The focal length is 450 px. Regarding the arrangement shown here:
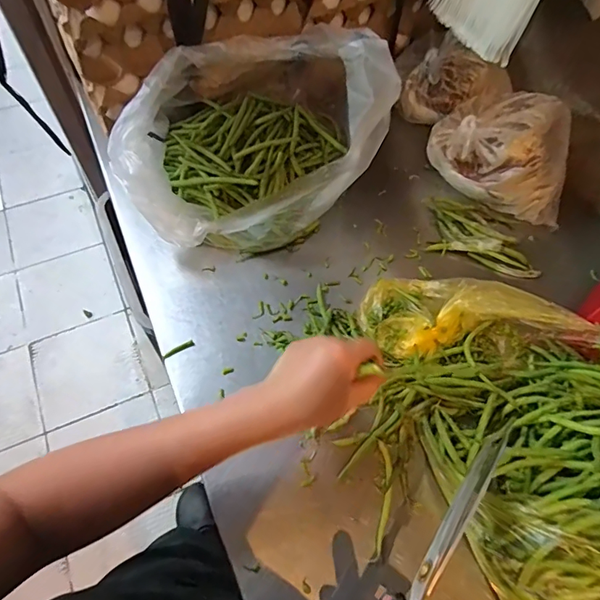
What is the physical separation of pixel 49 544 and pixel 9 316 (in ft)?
4.632

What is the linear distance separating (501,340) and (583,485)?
0.189m

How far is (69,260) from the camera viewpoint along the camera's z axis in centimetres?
159.9

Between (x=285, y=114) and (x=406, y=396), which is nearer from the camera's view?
(x=406, y=396)

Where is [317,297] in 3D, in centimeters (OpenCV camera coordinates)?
(2.0, -0.3, 52.8)

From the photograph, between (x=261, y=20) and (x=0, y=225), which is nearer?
(x=261, y=20)

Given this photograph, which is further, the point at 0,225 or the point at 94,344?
the point at 0,225

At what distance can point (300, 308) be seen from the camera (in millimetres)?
521

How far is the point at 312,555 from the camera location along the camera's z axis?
39.4cm

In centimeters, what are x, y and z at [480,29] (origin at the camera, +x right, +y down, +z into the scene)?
(17.7, -26.5, 44.3)

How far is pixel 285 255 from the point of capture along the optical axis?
0.564 meters

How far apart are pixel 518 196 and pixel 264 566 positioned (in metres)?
0.498

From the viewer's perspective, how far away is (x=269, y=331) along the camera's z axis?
504mm

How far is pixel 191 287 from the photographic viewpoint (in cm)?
54.0

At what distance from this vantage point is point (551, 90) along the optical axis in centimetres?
62.5

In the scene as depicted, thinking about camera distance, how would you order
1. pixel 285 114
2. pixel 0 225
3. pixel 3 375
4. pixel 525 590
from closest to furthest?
pixel 525 590 → pixel 285 114 → pixel 3 375 → pixel 0 225

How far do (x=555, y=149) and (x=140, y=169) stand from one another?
0.481m

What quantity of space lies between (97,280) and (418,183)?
4.095 feet

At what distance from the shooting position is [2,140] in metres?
1.876

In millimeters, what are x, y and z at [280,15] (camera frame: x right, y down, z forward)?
(-26, -386, 611)

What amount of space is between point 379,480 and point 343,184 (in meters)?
0.318

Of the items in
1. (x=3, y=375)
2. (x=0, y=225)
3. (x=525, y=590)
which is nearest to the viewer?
(x=525, y=590)

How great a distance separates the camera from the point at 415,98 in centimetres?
64.1
